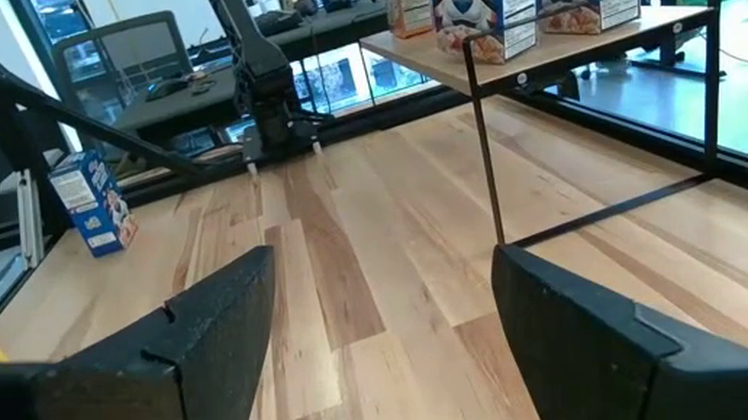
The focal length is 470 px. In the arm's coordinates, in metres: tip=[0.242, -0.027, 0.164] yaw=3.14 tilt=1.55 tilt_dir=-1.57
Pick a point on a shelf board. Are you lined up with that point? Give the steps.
Shelf board: pixel (554, 45)
Where the gripper would land, going straight down: below the picture
Error right in the picture ≈ 0.154 m
Error up in the picture ≈ 0.295 m
Picture right, in the arm's axes = (cos(yaw), sin(yaw)) = (cos(3.14), sin(3.14)) = (-1.000, 0.002)
Picture up, in the arm's axes = (-sin(yaw), cos(yaw)) = (-0.002, -1.000)
Move = error right × picture right + error up × picture up = 0.154 × (-1.000, 0.002) + 0.295 × (-0.002, -1.000) = (-0.155, -0.295) m
New position = tip + move = (0.242, -0.027) + (-0.155, -0.295) = (0.087, -0.322) m
Distance to move = √((-0.155)² + (-0.295)²) = 0.333 m
Lined up (within 0.02 m)? 0.333 ≥ 0.02, so no
